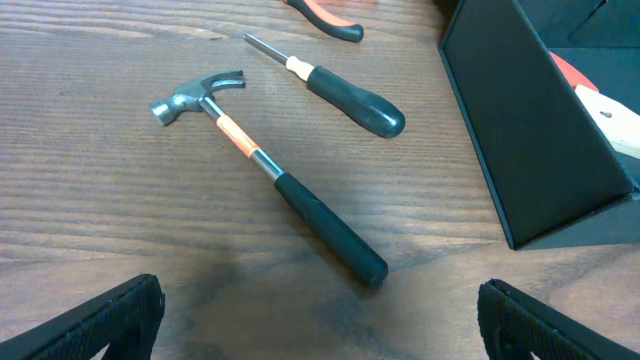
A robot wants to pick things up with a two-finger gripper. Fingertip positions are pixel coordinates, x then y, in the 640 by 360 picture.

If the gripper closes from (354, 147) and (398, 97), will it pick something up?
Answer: Yes

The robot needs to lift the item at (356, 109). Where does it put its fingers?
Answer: [[311, 110], [344, 73]]

